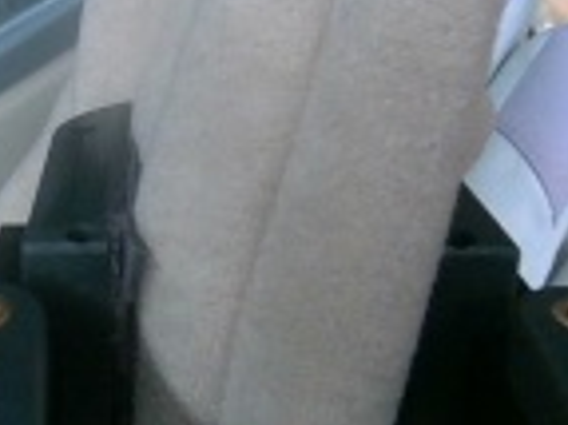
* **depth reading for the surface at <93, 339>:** 7.7 cm
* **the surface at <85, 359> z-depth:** 7.8 cm
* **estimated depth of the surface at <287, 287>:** 7.4 cm
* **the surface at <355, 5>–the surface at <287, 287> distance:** 2.4 cm
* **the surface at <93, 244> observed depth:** 7.7 cm
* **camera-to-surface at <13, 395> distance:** 6.1 cm
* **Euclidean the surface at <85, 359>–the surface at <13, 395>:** 1.7 cm
